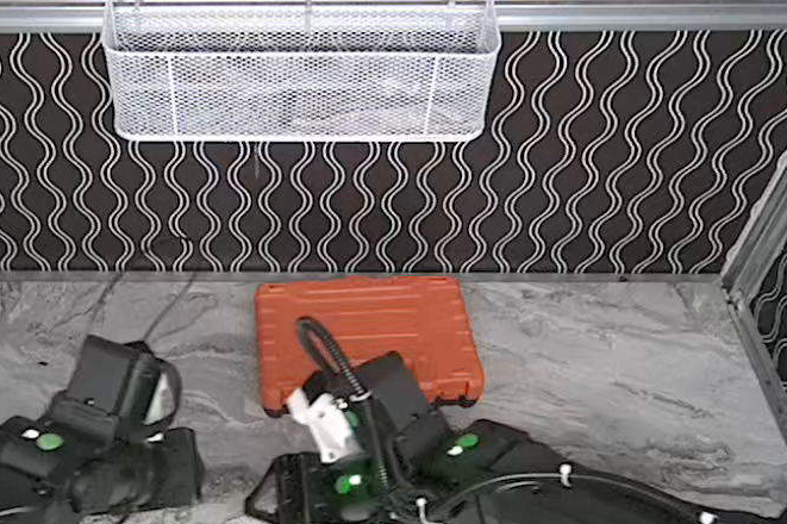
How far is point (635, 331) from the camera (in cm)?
118.0
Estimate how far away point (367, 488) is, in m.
0.74
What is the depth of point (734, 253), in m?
1.24
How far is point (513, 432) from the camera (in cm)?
65.4
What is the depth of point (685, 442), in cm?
107.7
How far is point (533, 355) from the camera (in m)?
1.14
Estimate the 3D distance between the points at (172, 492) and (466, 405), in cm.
47.5
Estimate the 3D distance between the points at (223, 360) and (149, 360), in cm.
47.3
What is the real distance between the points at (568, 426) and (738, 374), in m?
0.26
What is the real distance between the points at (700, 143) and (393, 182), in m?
0.38
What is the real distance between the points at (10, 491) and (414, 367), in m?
0.61
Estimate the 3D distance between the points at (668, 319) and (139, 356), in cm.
82.3
